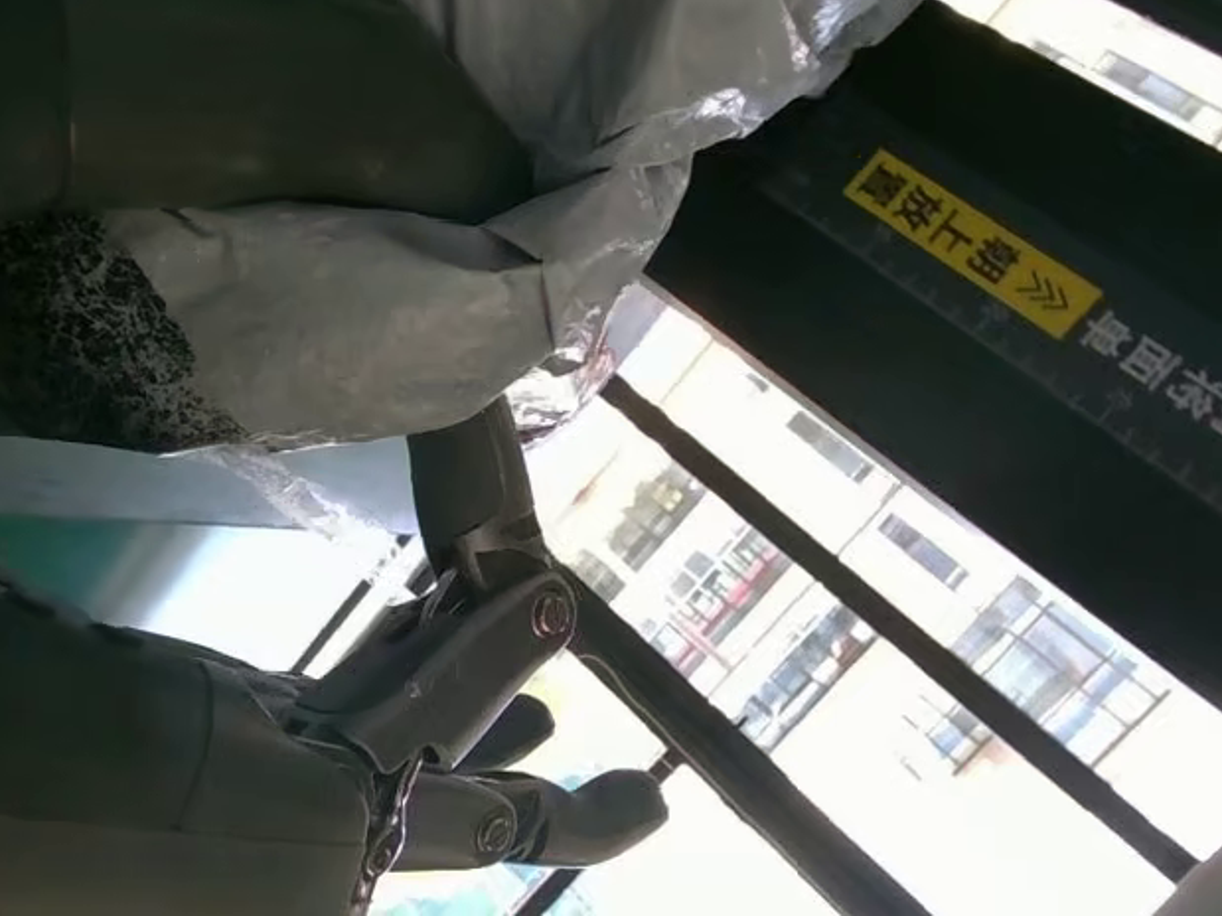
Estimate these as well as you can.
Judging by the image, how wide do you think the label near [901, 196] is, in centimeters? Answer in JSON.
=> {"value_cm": 2.1}
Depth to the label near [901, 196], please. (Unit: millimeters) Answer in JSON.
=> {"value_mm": 304}
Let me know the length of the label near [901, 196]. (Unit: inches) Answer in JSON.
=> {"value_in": 3.5}
